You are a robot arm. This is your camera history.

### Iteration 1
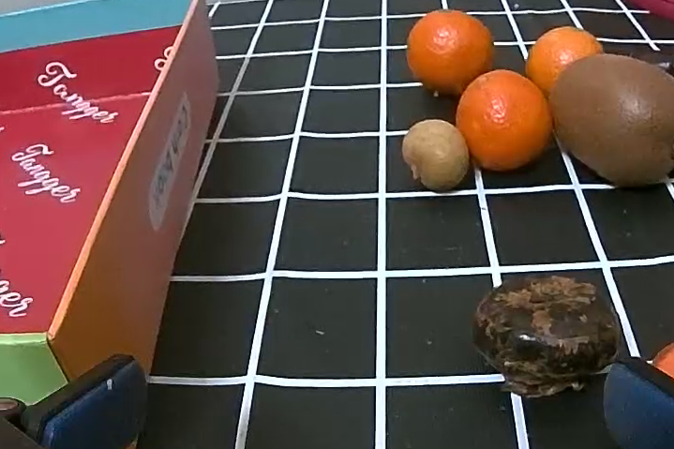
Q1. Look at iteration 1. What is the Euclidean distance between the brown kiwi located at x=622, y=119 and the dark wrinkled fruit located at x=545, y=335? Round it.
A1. around 11 centimeters


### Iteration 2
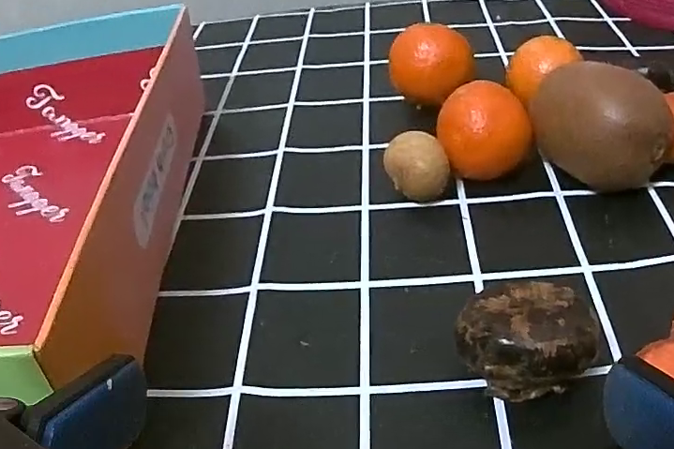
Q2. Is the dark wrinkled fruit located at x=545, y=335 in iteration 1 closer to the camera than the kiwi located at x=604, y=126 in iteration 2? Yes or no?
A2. yes

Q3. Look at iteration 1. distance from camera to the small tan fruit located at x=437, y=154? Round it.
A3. around 27 centimeters

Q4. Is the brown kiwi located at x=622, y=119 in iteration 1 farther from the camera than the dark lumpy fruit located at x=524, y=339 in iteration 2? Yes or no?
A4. yes

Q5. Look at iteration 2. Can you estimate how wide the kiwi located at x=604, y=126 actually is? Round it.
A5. around 6 centimeters

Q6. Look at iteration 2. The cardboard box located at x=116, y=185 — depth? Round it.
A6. around 21 centimeters

